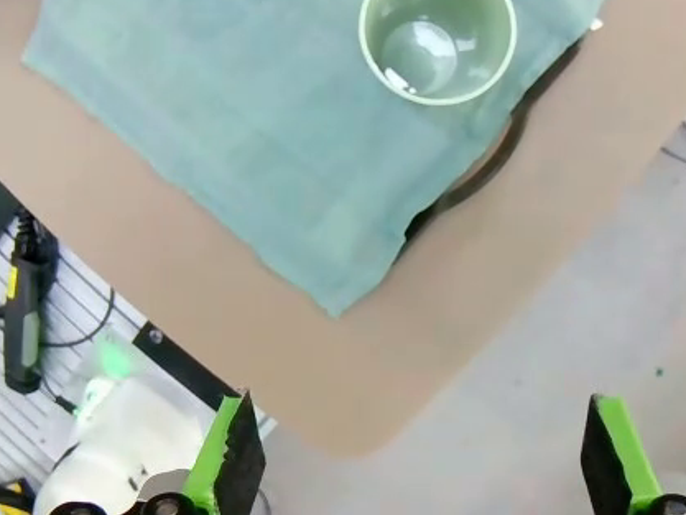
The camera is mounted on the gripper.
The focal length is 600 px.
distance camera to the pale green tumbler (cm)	45.4
